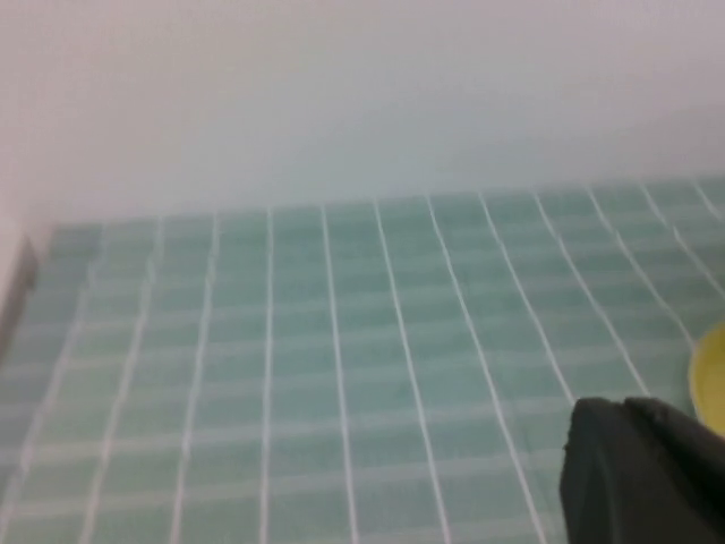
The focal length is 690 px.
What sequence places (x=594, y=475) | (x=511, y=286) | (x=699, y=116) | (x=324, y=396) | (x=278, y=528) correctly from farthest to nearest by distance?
(x=699, y=116)
(x=511, y=286)
(x=324, y=396)
(x=278, y=528)
(x=594, y=475)

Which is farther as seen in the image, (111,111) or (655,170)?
(655,170)

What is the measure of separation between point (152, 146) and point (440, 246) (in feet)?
0.847

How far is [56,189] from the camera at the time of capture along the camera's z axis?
1.989ft

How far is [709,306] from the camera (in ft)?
1.666

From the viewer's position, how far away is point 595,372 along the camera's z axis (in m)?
0.457

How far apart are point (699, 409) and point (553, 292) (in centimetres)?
13.9

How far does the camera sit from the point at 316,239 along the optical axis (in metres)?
0.600

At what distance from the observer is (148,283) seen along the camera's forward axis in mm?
563

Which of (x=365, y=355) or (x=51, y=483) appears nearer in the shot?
(x=51, y=483)

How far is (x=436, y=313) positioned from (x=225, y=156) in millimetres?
235

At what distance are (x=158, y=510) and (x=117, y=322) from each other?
0.604ft

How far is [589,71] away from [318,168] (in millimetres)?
243

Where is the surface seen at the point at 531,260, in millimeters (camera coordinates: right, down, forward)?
(136, -15, 564)

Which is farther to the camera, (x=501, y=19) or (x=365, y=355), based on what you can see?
(x=501, y=19)

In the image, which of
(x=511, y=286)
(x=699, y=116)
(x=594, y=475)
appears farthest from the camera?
(x=699, y=116)

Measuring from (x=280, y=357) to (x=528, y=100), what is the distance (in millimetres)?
309

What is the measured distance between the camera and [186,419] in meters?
0.441

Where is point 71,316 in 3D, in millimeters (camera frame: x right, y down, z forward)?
(-228, 30, 539)

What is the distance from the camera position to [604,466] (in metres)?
0.092

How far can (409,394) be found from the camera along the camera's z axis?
0.445 m

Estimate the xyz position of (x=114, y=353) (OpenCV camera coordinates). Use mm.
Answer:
(-181, 54, 500)

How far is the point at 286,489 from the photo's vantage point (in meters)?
0.393
